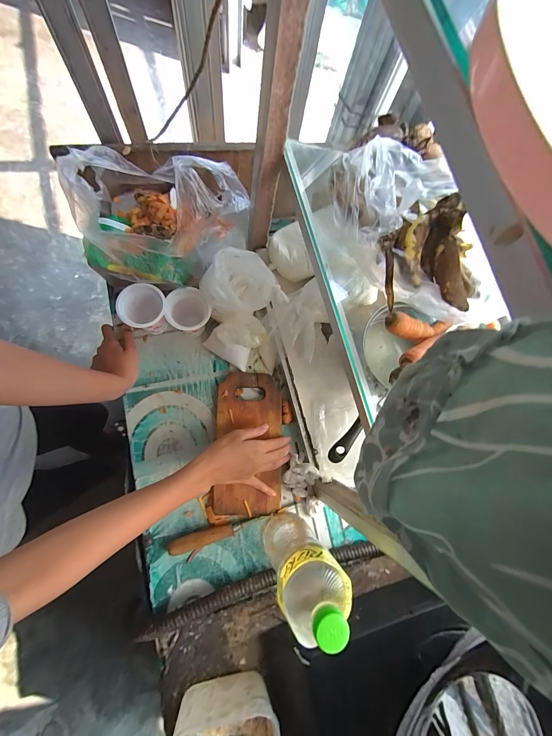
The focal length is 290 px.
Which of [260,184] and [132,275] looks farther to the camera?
[132,275]

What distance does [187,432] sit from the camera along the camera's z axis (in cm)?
50.2

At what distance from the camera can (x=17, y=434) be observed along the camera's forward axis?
525mm

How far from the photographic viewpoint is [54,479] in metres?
0.92

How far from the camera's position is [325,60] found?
2043mm

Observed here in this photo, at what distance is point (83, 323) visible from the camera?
1254mm

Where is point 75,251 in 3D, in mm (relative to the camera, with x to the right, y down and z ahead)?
(-898, -521, 1308)

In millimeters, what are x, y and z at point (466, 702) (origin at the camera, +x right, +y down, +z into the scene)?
(467, 823, 720)

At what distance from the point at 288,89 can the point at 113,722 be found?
5.734 feet

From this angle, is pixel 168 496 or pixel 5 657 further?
pixel 5 657

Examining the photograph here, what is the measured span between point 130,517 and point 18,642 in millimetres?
1253

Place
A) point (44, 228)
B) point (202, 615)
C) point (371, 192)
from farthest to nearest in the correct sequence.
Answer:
1. point (44, 228)
2. point (202, 615)
3. point (371, 192)

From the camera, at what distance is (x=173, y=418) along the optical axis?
1.646 ft

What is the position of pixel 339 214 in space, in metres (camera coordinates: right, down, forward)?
(0.075, -0.181, 0.345)

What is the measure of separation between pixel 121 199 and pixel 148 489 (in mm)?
445

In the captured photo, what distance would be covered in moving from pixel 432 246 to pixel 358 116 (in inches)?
14.00

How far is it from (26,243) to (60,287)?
0.841 ft

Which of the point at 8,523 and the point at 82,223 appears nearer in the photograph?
the point at 82,223

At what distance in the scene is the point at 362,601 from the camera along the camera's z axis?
0.46 m

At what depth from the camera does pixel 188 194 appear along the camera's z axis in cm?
39.1

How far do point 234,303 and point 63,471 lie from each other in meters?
0.92

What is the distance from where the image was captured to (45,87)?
57.84 inches

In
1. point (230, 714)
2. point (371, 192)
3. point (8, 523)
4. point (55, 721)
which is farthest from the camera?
point (55, 721)
